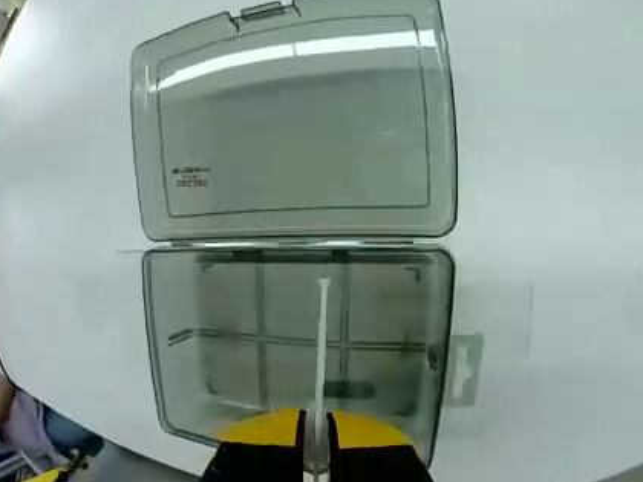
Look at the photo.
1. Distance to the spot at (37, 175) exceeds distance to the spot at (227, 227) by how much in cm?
9.5
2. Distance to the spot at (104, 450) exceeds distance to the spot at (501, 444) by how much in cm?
6.2
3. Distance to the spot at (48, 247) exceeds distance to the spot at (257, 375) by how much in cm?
5.4
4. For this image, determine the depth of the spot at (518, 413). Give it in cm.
16.2
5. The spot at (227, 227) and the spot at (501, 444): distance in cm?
22.6
